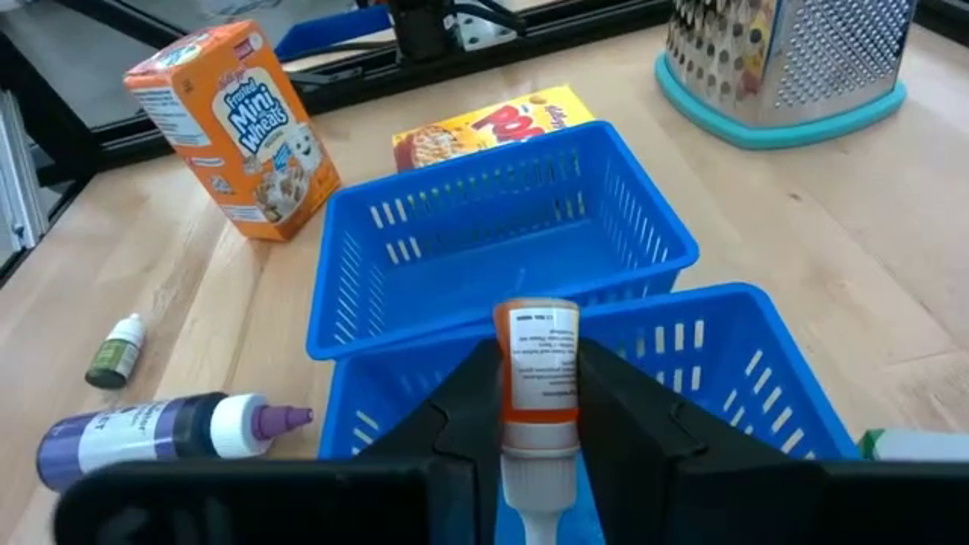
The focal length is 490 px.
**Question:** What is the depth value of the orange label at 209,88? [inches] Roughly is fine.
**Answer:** Roughly 11 in

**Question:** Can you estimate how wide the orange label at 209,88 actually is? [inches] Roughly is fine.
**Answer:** Roughly 3 in

